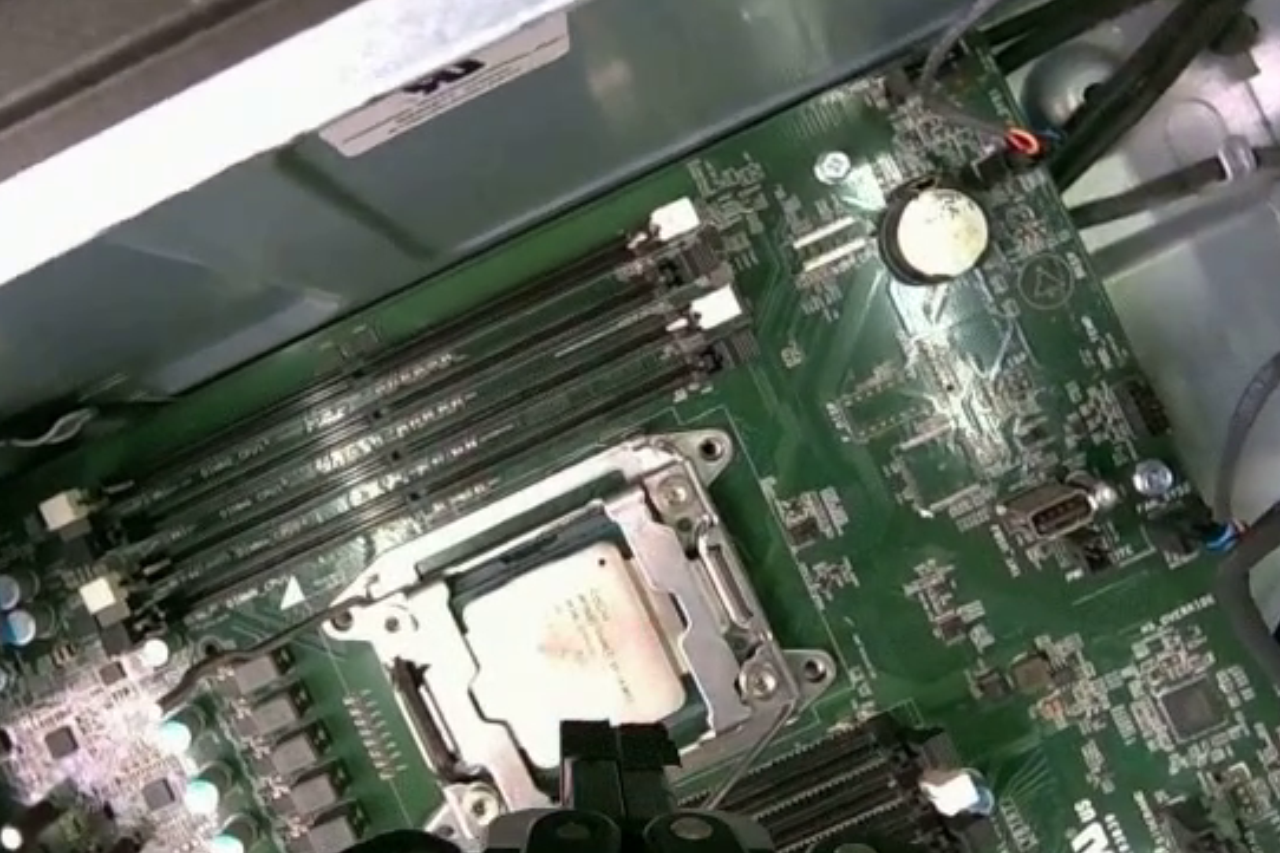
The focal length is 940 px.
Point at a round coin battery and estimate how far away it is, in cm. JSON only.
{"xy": [936, 228], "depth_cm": 20.6}
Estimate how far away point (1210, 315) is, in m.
0.22
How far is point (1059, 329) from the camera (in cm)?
21.1
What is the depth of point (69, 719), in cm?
22.1
